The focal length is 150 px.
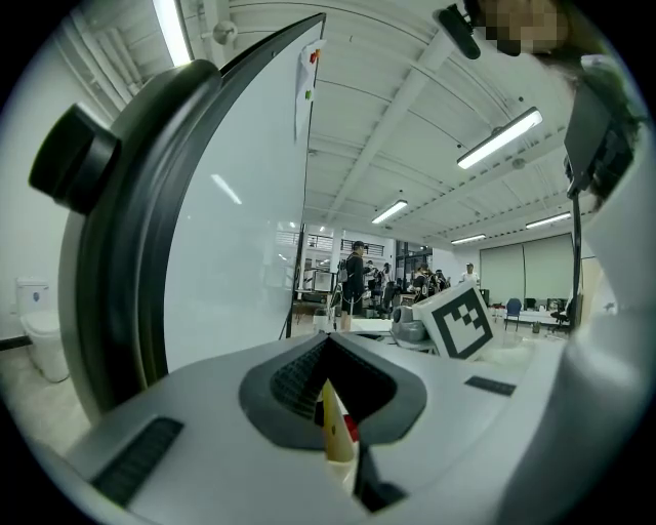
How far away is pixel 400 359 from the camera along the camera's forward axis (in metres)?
0.065

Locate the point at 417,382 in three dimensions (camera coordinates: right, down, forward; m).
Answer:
(0.036, 0.049, 0.047)

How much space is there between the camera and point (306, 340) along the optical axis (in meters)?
0.090

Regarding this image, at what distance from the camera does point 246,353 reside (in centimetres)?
6.9

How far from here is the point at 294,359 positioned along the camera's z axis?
0.224ft

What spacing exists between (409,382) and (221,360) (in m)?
0.084

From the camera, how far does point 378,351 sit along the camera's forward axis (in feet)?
0.247

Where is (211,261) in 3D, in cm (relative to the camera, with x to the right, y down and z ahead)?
(-10.6, 0.1, 12.2)

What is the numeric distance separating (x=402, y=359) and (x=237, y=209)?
0.200m

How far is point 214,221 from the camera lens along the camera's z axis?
11.9cm

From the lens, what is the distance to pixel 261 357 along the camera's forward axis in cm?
6.6

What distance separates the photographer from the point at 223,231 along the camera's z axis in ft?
0.452

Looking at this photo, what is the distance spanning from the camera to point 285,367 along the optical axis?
2.44 inches

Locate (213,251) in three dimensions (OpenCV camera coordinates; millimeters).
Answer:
(-106, -8, 124)
